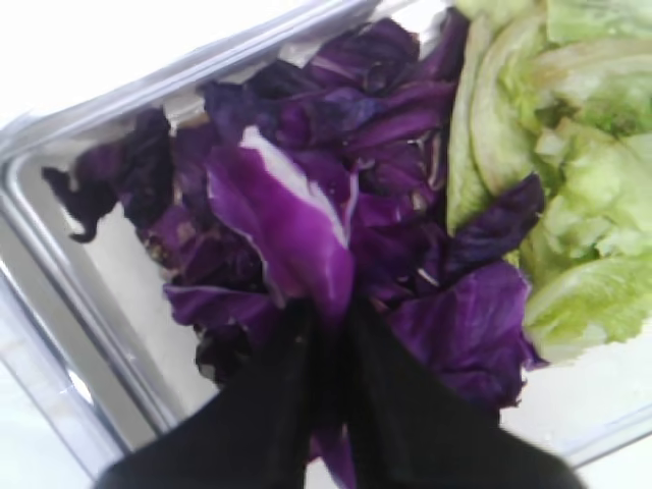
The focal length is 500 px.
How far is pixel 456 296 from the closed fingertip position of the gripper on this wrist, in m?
0.042

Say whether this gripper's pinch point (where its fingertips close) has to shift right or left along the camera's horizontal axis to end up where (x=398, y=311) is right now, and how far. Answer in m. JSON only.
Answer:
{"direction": "right", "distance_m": 0.020}

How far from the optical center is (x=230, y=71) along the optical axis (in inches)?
4.67

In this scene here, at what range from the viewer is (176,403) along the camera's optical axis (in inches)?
6.76

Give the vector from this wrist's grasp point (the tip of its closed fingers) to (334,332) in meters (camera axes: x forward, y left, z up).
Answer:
(-0.011, -0.001, 0.003)

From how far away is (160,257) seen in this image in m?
0.135

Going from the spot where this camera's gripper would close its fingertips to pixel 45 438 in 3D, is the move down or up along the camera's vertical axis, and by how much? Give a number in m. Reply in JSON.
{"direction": "down", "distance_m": 0.046}

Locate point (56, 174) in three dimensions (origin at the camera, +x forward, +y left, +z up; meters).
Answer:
(0.113, 0.061, 0.010)

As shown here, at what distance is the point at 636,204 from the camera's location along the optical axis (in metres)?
0.139

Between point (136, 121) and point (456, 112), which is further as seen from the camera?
point (456, 112)

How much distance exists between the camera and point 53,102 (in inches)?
5.63

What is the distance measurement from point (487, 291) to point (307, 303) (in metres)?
0.058

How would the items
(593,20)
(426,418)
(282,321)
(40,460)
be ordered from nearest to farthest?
(426,418)
(282,321)
(593,20)
(40,460)

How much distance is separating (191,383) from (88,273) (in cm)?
5.0

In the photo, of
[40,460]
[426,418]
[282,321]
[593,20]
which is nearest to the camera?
[426,418]

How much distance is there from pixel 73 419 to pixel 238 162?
0.121 metres

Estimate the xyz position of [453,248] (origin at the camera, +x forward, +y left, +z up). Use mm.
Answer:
(145, -37, -8)

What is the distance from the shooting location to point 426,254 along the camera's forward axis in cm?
14.4

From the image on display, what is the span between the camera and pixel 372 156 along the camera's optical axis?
140 millimetres

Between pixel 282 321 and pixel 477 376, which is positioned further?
pixel 477 376

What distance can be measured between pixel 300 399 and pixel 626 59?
11.7 centimetres

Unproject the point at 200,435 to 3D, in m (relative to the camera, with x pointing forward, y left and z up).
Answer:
(0.064, 0.016, -0.027)

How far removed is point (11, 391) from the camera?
0.166 m

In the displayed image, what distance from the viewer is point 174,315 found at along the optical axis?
140 mm

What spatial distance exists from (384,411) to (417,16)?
0.109 metres

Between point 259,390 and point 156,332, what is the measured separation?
0.319 feet

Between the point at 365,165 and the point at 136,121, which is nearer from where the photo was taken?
the point at 136,121
